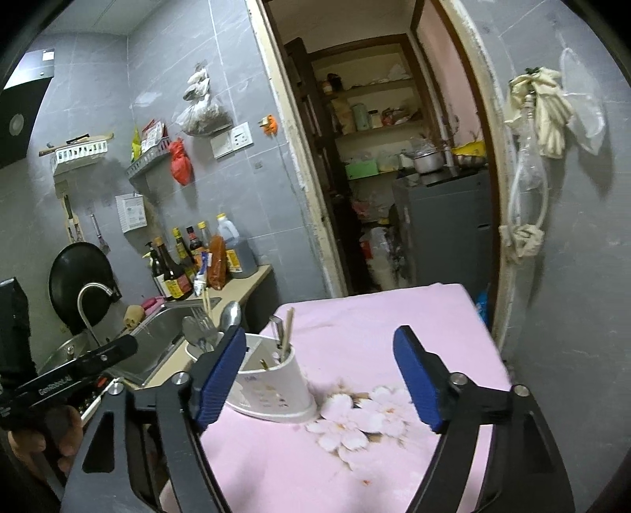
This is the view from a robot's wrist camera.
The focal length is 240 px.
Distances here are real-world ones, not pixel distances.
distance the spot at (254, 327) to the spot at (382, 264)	42.5 inches
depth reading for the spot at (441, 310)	17.5 inches
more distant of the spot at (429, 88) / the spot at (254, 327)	The spot at (429, 88)
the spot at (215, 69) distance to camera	24.9 inches
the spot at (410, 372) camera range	3.5 inches
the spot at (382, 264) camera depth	70.1 inches
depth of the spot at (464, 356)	12.8 inches
